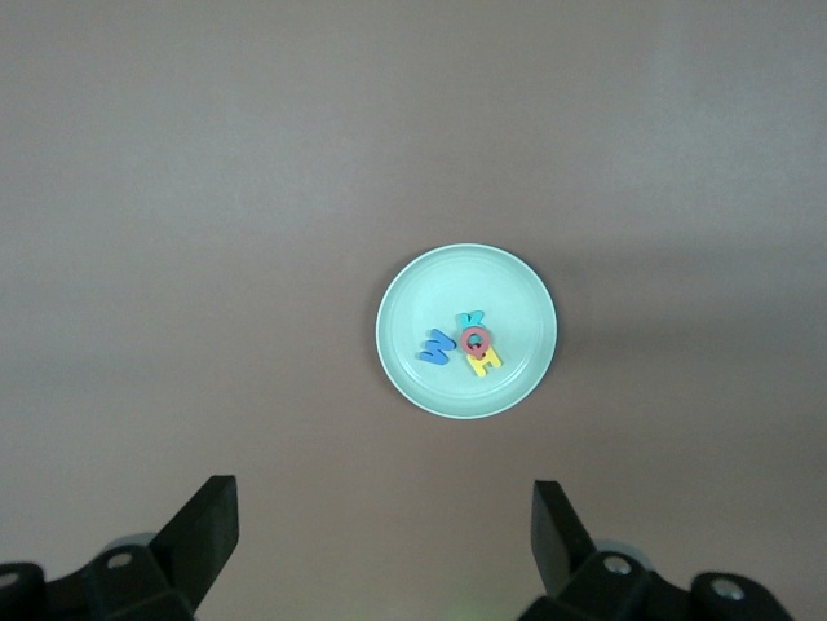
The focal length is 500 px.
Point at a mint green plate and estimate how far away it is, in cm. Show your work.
Position in the image: (458, 278)
Edges: (376, 331), (556, 331)
Size in the image = 556 - 376 = 180 px
Physical size: about 20.0 cm
Depth = focal length * physical size / size in the image = 500 * 20.0 / 180 = 55.6 cm
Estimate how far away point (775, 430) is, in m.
0.60
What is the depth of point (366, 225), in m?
0.56
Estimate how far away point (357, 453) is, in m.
0.61
